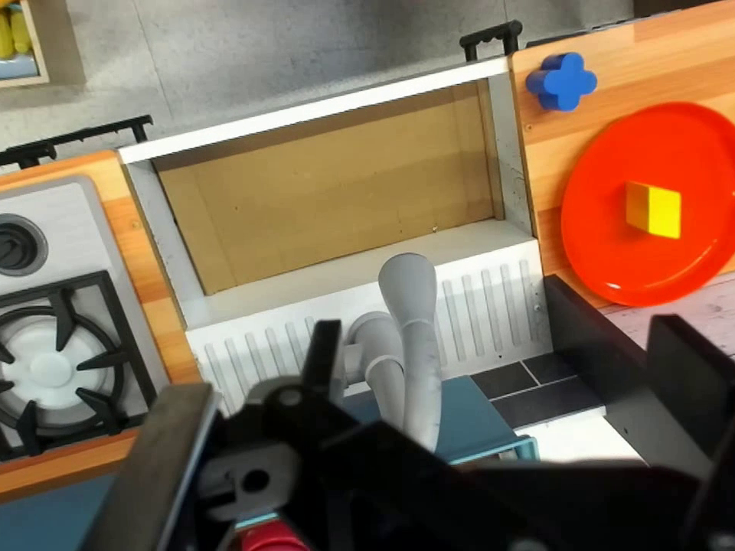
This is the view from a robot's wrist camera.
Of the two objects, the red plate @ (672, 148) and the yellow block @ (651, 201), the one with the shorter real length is the yellow block.
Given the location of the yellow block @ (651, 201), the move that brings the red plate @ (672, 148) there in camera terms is 3cm left, 5cm down and 3cm back.
